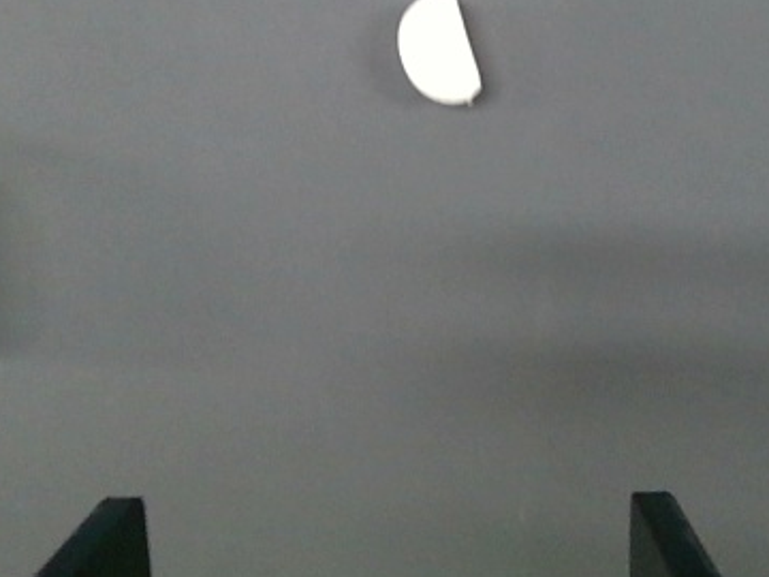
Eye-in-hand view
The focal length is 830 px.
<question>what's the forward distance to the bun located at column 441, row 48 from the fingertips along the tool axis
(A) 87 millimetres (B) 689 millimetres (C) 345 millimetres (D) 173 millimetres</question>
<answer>C</answer>
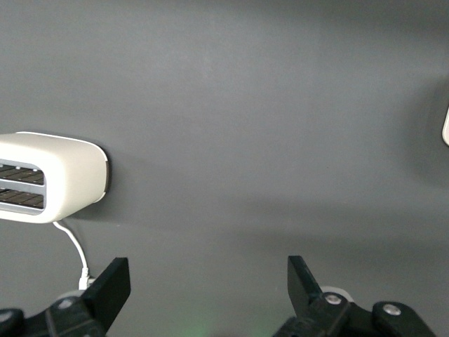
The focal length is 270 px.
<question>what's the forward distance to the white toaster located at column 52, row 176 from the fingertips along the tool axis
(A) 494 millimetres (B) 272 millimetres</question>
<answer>B</answer>
